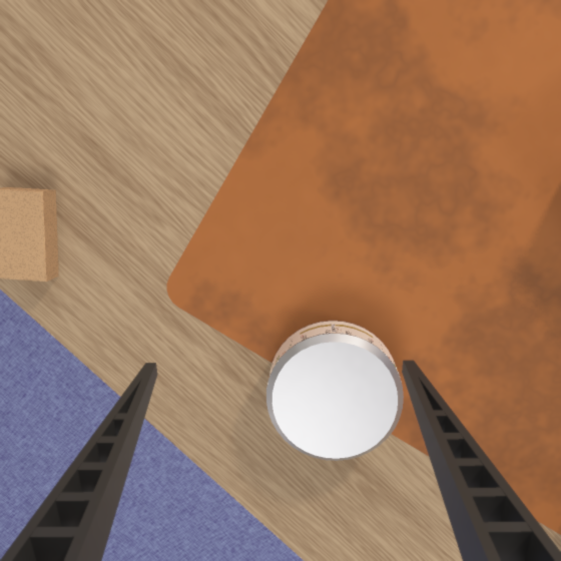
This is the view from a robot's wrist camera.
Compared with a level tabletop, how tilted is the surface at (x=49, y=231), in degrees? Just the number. 89
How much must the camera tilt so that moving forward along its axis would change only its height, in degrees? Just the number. 13
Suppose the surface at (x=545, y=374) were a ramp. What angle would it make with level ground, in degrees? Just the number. 0
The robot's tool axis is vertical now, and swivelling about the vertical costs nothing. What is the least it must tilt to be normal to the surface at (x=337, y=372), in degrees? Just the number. 0
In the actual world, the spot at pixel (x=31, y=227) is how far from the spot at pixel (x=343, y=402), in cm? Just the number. 22
